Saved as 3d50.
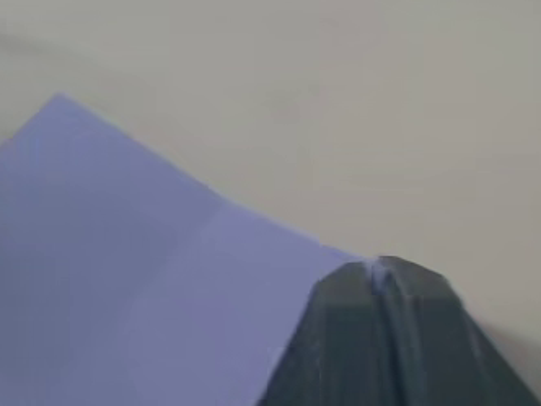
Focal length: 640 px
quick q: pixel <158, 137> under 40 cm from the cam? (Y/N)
Y.
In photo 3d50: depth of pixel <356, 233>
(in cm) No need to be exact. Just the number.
12
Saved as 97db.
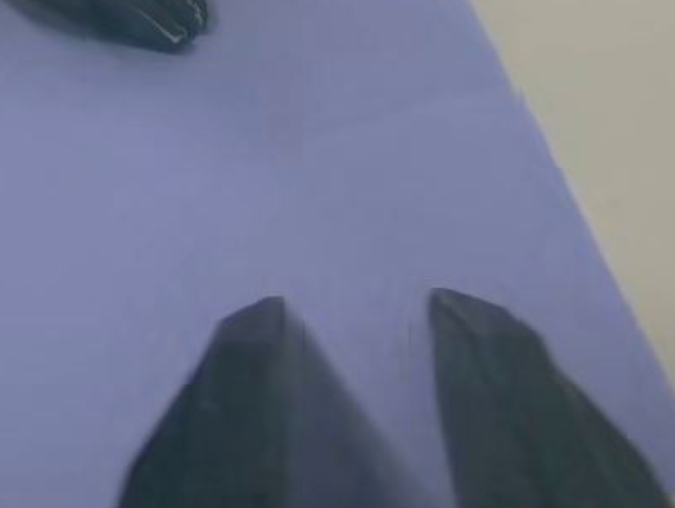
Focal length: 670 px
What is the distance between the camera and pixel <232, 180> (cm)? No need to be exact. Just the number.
12
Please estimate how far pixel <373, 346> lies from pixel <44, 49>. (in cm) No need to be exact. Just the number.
9
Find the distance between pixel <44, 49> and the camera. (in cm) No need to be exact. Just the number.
13
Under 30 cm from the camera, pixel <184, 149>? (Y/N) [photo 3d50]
Y.
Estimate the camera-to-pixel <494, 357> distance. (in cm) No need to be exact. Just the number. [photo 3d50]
7
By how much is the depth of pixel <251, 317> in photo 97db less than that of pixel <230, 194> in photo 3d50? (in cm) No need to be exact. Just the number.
4
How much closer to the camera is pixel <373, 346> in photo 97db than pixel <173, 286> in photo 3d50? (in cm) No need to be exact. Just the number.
2
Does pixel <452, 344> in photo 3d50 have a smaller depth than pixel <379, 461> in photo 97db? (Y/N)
Y.
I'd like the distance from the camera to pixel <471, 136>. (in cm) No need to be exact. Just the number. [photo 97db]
12
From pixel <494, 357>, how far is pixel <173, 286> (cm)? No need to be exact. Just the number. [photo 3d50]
7
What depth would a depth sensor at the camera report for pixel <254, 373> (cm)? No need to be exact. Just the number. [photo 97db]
7
